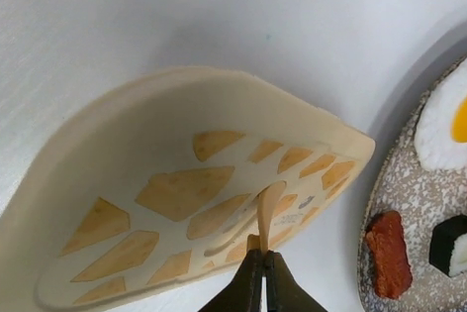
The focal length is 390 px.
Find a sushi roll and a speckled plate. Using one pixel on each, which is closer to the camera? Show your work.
Sushi roll: pixel (460, 239), depth: about 29.4 cm
Speckled plate: pixel (438, 301), depth: about 36.0 cm
Compare the depths: 29.4 < 36.0
Closer to the camera: sushi roll
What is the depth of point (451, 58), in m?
0.252
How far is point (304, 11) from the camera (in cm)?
19.3
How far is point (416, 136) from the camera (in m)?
0.245
